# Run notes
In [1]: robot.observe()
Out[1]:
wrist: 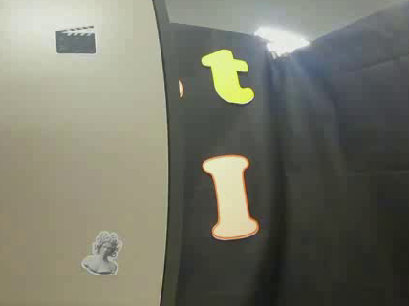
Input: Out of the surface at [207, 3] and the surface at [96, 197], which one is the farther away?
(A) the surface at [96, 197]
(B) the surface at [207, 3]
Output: (B) the surface at [207, 3]
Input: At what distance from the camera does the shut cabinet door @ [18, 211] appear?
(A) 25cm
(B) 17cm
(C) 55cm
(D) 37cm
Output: (A) 25cm
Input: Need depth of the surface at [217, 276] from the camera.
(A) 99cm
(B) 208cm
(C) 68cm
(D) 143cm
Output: (A) 99cm
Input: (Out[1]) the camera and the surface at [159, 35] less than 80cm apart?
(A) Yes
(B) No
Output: (A) Yes
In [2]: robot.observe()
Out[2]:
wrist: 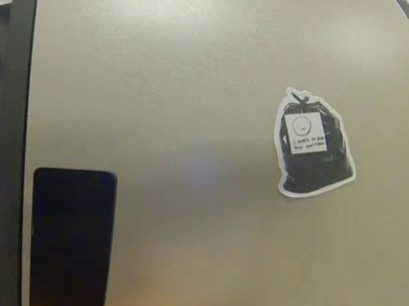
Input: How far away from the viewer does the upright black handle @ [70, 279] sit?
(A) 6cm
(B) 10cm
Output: (B) 10cm
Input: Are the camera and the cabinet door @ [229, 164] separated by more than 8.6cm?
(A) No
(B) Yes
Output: (B) Yes
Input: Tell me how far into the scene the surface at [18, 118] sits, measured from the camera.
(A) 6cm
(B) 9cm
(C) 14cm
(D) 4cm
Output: (C) 14cm
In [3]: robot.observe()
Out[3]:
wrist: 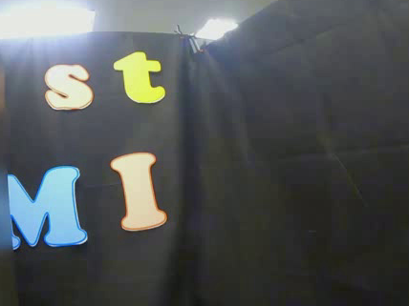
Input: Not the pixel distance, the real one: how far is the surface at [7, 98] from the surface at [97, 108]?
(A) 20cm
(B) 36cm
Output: (B) 36cm
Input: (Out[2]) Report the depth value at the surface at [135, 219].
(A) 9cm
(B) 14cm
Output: (B) 14cm
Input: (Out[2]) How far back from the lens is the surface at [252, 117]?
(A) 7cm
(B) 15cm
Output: (B) 15cm
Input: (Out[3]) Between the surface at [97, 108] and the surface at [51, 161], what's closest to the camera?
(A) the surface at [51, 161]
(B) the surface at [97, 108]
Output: (A) the surface at [51, 161]
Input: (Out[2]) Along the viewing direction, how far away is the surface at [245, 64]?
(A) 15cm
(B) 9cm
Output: (A) 15cm
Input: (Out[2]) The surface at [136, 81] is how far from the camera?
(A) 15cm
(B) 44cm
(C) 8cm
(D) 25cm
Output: (A) 15cm
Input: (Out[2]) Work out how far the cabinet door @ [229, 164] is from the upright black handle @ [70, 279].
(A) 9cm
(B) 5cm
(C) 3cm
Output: (A) 9cm
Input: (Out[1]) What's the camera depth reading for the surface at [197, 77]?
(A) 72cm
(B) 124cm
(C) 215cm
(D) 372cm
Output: (B) 124cm
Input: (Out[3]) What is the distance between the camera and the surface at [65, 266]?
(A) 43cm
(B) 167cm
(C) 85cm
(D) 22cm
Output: (C) 85cm
